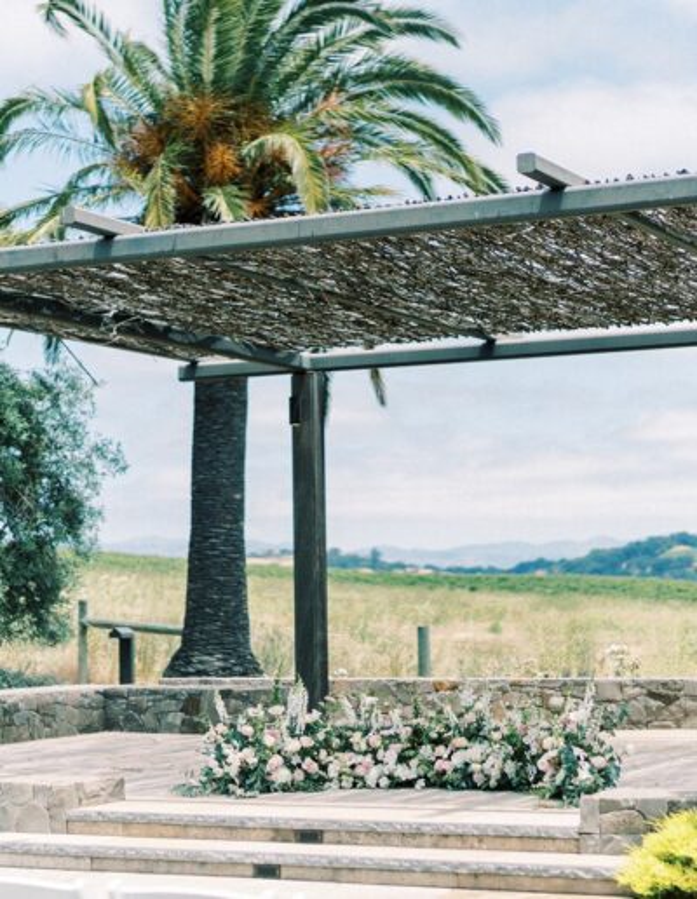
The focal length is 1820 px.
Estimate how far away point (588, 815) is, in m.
8.930
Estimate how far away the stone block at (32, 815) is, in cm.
1038.3
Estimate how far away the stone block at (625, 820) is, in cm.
889.1
